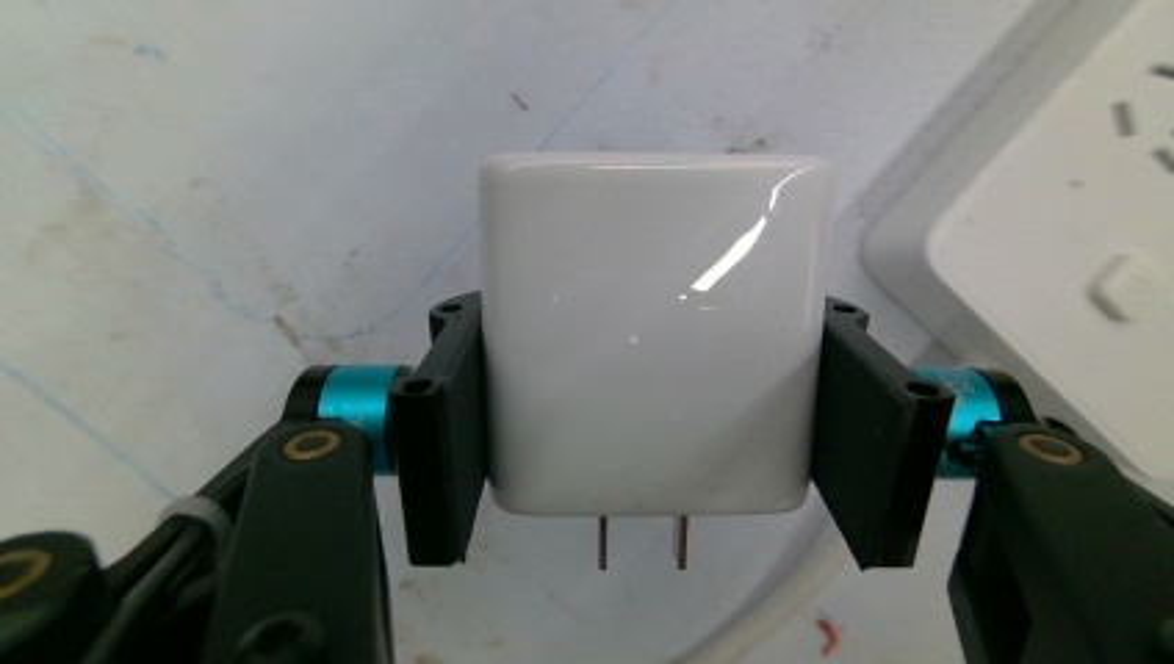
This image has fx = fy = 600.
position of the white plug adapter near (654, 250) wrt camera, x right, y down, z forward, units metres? (0.010, -0.011, 0.084)
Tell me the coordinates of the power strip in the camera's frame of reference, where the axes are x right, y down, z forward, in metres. (0.098, -0.019, 0.133)
